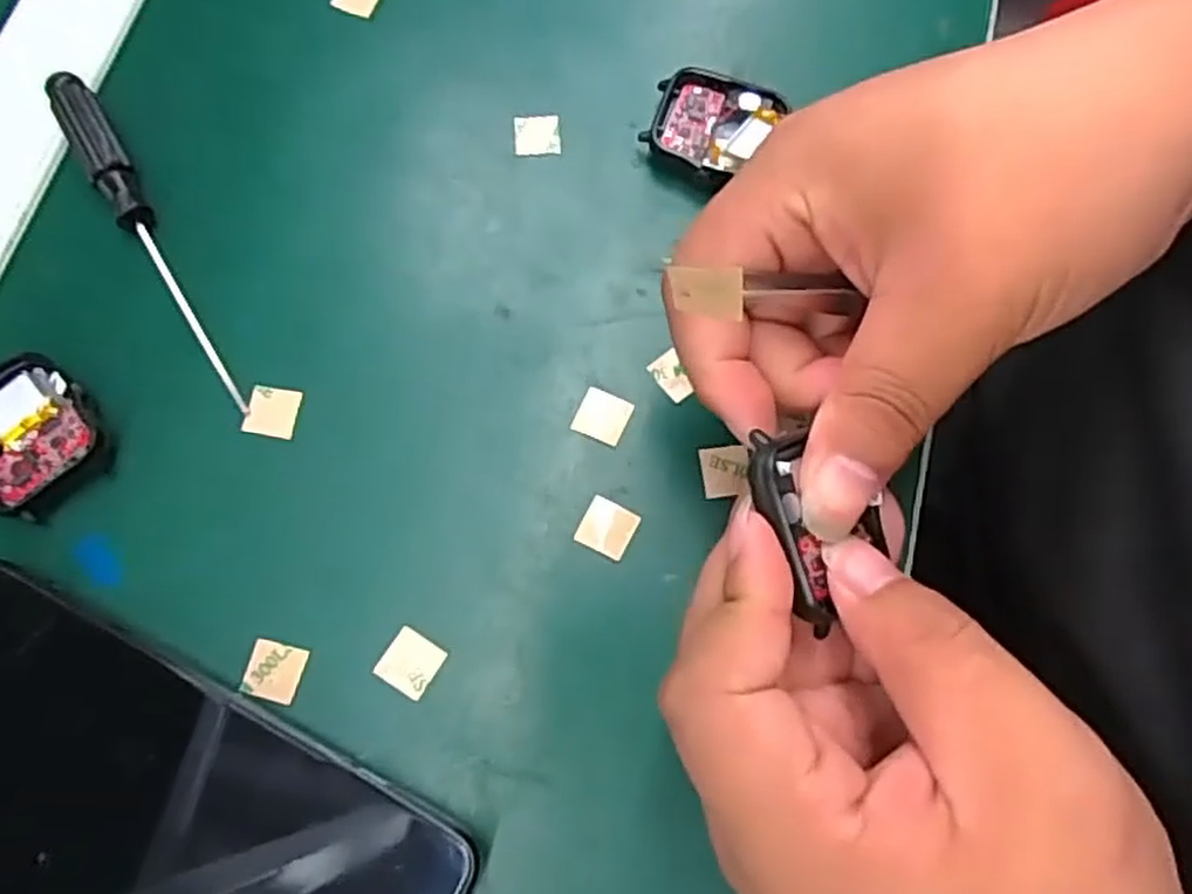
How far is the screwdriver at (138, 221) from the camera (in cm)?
26.7
